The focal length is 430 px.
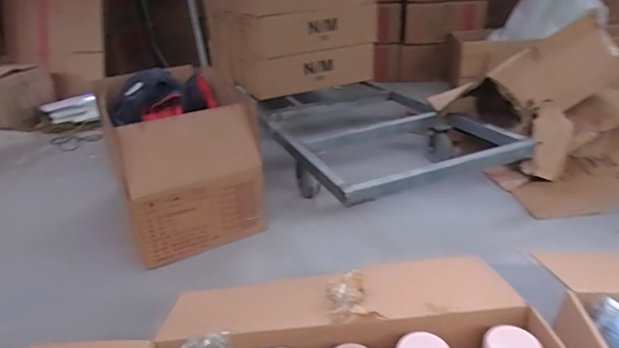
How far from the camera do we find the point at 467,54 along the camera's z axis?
7.733ft

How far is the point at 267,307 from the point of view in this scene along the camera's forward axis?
886mm

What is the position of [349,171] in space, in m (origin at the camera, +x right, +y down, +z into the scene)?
(0.179, -0.011, 1.889)

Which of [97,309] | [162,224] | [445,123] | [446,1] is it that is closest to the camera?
[162,224]

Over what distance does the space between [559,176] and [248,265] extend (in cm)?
118.2

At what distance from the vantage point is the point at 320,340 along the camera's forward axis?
80.1 centimetres

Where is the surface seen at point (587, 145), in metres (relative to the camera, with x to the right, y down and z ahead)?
(1.032, -0.105, 1.582)

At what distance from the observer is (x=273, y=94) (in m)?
2.111

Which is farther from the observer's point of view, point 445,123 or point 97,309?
point 445,123

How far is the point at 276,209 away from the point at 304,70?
0.749 m

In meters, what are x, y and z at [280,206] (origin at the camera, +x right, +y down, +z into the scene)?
(-0.113, 0.128, 1.673)

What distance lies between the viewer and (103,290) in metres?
1.499

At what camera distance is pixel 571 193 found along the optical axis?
1513mm

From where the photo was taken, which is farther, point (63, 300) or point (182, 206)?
point (63, 300)

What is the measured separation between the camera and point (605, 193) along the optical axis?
1.484m

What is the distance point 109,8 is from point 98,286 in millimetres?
1639

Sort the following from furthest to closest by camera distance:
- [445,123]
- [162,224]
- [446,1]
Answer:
1. [446,1]
2. [445,123]
3. [162,224]

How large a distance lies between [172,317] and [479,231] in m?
1.043

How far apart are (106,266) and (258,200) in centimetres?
58.6

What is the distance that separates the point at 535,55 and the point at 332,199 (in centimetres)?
89.8

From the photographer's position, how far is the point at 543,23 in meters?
2.310

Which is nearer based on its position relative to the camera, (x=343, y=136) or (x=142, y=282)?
(x=142, y=282)

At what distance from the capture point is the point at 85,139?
252.1 centimetres
